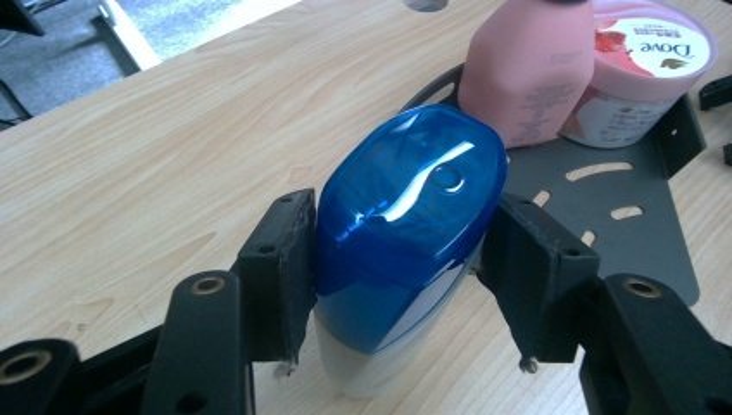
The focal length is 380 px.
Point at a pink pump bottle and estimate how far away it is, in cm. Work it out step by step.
Pixel: (529, 63)
Opposite edges: (463, 73), (591, 73)
Size in pixels = 591 - 463 = 128 px
Actual size ≈ 8.2 cm
Depth = focal length · actual size / size in pixels = 380 · 8.2 / 128 = 24.3 cm
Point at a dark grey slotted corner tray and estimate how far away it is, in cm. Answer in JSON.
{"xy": [639, 246], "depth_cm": 25.2}
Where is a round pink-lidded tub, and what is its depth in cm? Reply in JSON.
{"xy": [655, 45], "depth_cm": 25.2}
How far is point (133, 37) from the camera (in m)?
1.301
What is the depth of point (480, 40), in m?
0.250
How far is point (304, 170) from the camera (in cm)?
28.5
